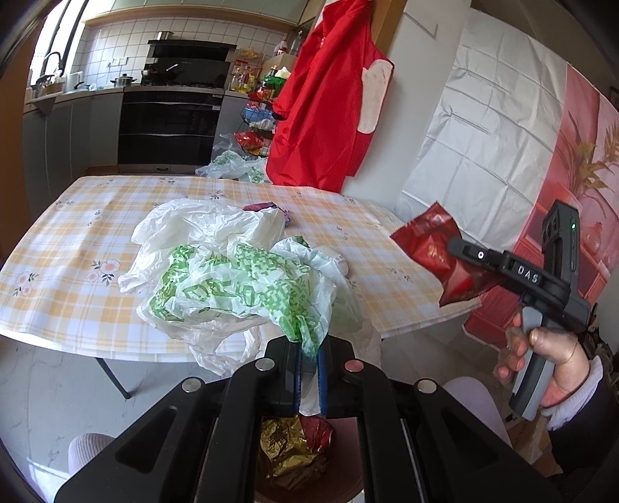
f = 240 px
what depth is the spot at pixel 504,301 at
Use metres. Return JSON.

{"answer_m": 0.800}

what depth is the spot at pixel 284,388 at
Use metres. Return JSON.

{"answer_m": 0.071}

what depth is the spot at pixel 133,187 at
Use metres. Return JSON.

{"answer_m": 0.510}

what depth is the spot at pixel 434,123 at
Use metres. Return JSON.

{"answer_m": 0.786}

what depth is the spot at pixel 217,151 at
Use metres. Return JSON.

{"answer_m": 1.438}

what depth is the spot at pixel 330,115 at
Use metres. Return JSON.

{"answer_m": 0.664}

